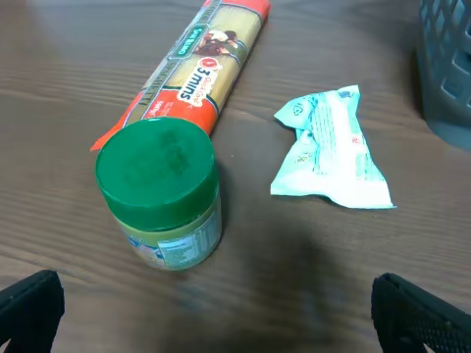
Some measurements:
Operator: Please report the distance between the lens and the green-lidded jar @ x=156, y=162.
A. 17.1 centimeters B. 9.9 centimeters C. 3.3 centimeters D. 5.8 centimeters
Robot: A
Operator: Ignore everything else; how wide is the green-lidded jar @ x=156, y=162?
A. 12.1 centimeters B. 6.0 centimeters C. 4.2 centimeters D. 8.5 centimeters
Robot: B
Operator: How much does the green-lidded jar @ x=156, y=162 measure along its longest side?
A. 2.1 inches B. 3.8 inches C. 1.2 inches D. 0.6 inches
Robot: B
